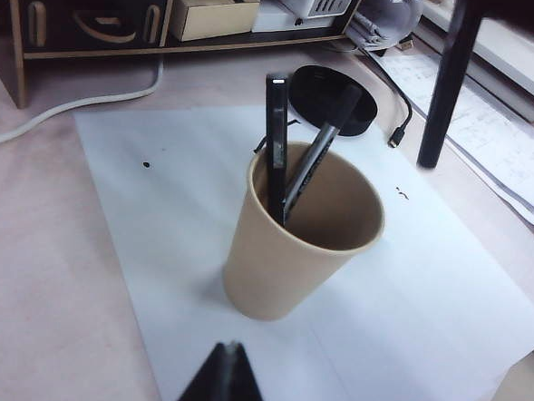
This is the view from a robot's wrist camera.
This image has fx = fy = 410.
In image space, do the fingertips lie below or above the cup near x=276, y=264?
Below
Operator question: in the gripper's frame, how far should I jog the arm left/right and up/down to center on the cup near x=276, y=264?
Right 0.011 m and down 0.051 m
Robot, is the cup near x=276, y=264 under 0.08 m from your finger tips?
No
